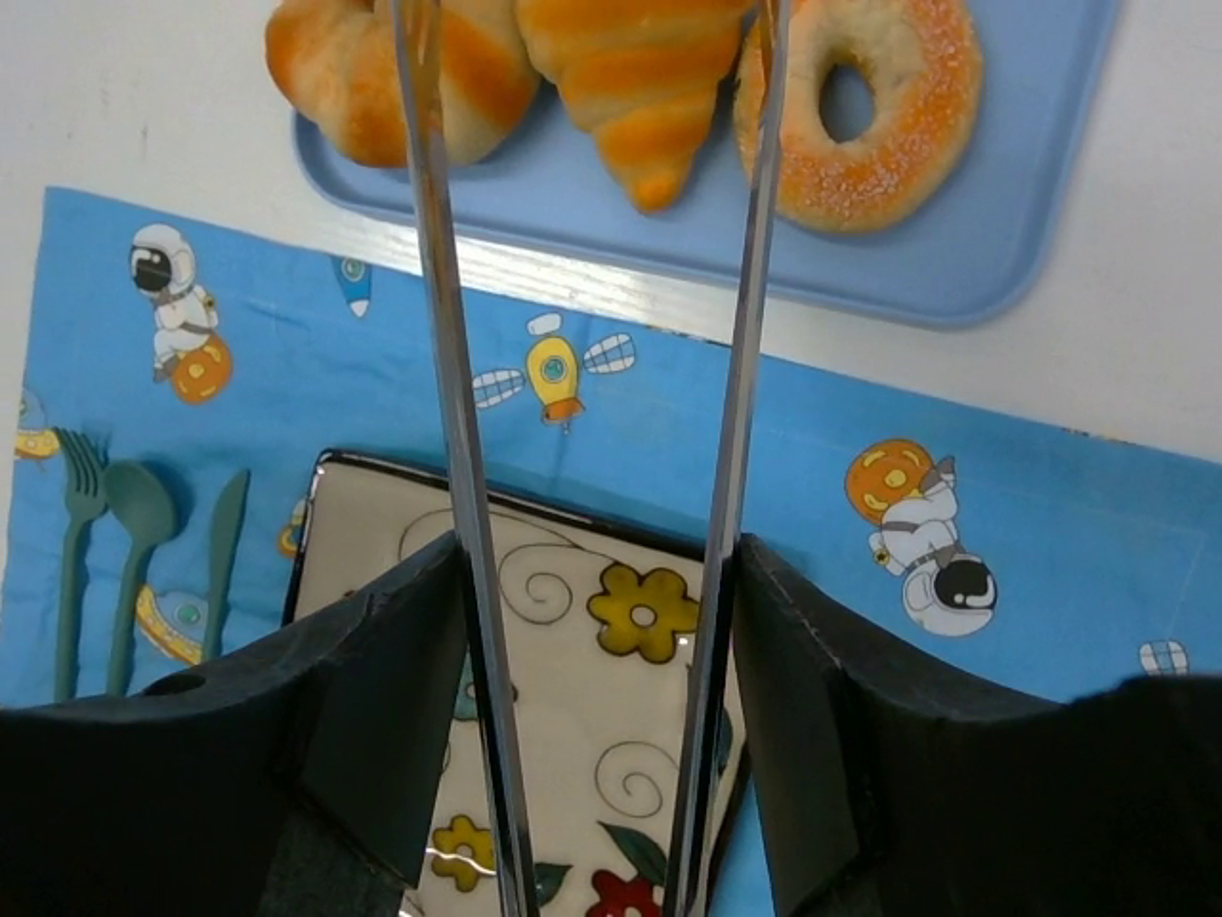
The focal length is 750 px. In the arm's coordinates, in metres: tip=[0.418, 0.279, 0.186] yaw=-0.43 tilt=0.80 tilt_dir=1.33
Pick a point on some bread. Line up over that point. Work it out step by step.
Bread: pixel (329, 48)
Spot straight below the gripper: (694, 462)
Gap right in the image: about -0.132 m
Gap up in the image: about 0.156 m
Image right, in the arm's axes = (cos(yaw), sin(yaw)) = (cos(-0.43), sin(-0.43)) = (0.909, -0.417)
Image up, in the arm's axes = (-sin(yaw), cos(yaw)) = (0.417, 0.909)
Move = gap right * image right + gap up * image up = -0.132 * (0.909, -0.417) + 0.156 * (0.417, 0.909) = (-0.055, 0.197) m
New position = tip + move = (0.418, 0.279) + (-0.055, 0.197) = (0.363, 0.476) m
Distance to move = sqrt((-0.055)^2 + 0.197^2) = 0.205 m
Lined up before the move (within 0.02 m)? 0.205 >= 0.02, so no
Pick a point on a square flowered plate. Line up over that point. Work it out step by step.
Square flowered plate: pixel (600, 606)
Spot straight below the gripper: (694, 462)
Gap right in the image: about -0.038 m
Gap up in the image: about -0.060 m
Image right, in the arm's axes = (cos(yaw), sin(yaw)) = (cos(-0.43), sin(-0.43)) = (0.909, -0.417)
Image up, in the arm's axes = (-sin(yaw), cos(yaw)) = (0.417, 0.909)
Move = gap right * image right + gap up * image up = -0.038 * (0.909, -0.417) + (-0.060) * (0.417, 0.909) = (-0.060, -0.039) m
New position = tip + move = (0.418, 0.279) + (-0.060, -0.039) = (0.358, 0.240) m
Distance to move = sqrt((-0.060)^2 + (-0.039)^2) = 0.072 m
Lined up before the move (within 0.02 m)? 0.072 >= 0.02, so no
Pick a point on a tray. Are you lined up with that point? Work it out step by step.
Tray: pixel (969, 253)
Spot straight below the gripper: (694, 462)
Gap right in the image: about 0.104 m
Gap up in the image: about 0.083 m
Image right, in the arm's axes = (cos(yaw), sin(yaw)) = (cos(-0.43), sin(-0.43)) = (0.909, -0.417)
Image up, in the arm's axes = (-sin(yaw), cos(yaw)) = (0.417, 0.909)
Move = gap right * image right + gap up * image up = 0.104 * (0.909, -0.417) + 0.083 * (0.417, 0.909) = (0.129, 0.032) m
New position = tip + move = (0.418, 0.279) + (0.129, 0.032) = (0.547, 0.311) m
Distance to move = sqrt(0.129^2 + 0.032^2) = 0.133 m
Lined up (within 0.02 m)? 0.133 >= 0.02, so no
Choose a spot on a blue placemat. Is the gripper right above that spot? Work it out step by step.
Blue placemat: pixel (1062, 549)
Spot straight below the gripper: (694, 462)
Gap right in the image: about 0.145 m
Gap up in the image: about -0.030 m
Image right, in the arm's axes = (cos(yaw), sin(yaw)) = (cos(-0.43), sin(-0.43)) = (0.909, -0.417)
Image up, in the arm's axes = (-sin(yaw), cos(yaw)) = (0.417, 0.909)
Move = gap right * image right + gap up * image up = 0.145 * (0.909, -0.417) + (-0.030) * (0.417, 0.909) = (0.119, -0.088) m
New position = tip + move = (0.418, 0.279) + (0.119, -0.088) = (0.537, 0.191) m
Distance to move = sqrt(0.119^2 + (-0.088)^2) = 0.148 m
Lined up (within 0.02 m)? 0.148 >= 0.02, so no
